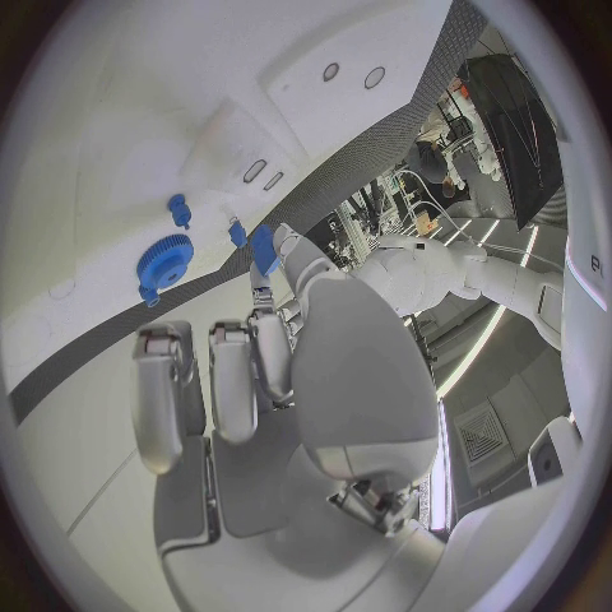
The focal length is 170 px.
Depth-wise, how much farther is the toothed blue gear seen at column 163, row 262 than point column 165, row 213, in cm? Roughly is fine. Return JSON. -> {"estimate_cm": 3}
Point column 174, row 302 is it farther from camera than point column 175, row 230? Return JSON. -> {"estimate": true}
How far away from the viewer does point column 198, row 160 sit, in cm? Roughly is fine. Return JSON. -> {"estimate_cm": 8}
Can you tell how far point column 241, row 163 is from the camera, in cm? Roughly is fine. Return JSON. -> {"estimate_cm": 11}
